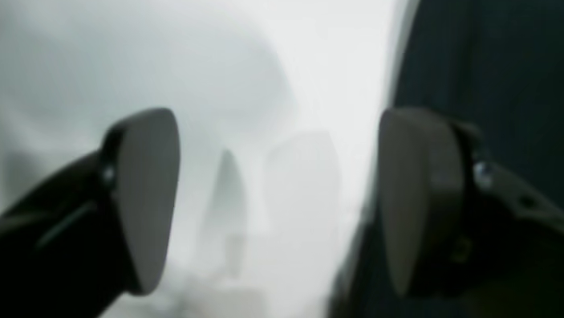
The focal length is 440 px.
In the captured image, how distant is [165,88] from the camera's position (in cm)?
17.9

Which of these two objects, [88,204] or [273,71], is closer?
[88,204]

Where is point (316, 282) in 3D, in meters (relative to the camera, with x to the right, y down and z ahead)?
(0.014, 0.048, 0.173)

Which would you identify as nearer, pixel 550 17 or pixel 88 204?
pixel 88 204

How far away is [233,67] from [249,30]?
0.65 inches

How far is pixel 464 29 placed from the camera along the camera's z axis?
168mm

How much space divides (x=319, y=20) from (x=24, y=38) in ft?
0.418

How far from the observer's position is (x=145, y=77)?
180 millimetres

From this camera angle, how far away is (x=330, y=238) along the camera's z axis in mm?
172

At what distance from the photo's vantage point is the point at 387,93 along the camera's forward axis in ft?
0.560

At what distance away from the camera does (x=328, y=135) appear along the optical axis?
17.1 centimetres

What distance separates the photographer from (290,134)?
0.567 ft

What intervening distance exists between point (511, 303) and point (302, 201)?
0.341 feet

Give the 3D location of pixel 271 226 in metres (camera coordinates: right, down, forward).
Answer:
(-0.004, 0.027, 0.174)

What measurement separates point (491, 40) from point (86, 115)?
169mm

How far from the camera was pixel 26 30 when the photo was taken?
0.187m

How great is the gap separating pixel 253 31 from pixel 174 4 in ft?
0.117

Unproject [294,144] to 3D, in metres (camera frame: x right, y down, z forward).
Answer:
(0.005, -0.006, 0.173)

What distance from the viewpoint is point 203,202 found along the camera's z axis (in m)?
0.177

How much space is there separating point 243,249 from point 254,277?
12 millimetres

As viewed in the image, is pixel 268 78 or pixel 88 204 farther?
pixel 268 78
